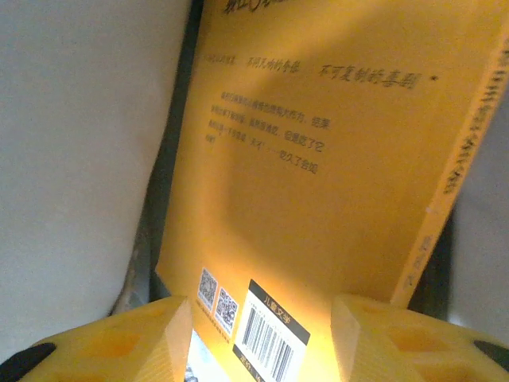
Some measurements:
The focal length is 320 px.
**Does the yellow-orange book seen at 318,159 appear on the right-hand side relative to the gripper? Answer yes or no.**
Yes

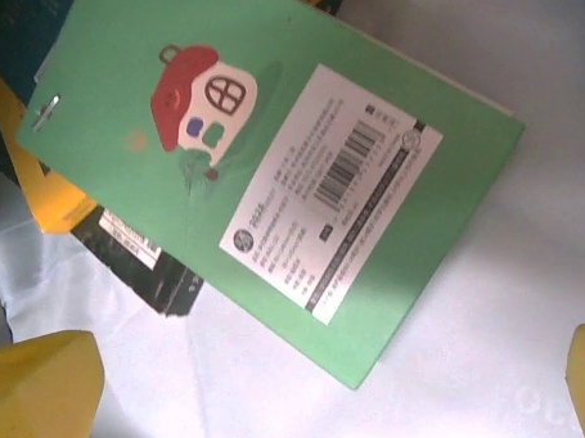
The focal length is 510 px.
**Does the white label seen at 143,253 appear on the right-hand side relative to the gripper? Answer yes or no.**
No

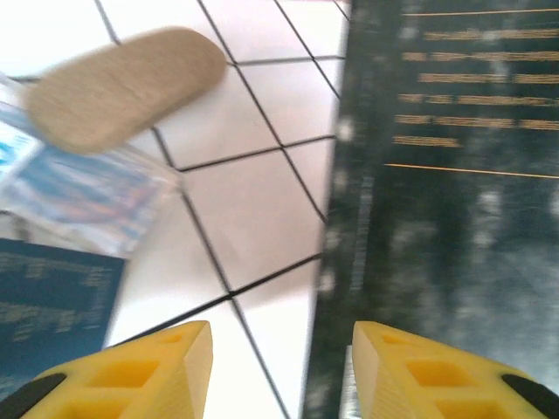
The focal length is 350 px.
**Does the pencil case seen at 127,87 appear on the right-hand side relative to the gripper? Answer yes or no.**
No

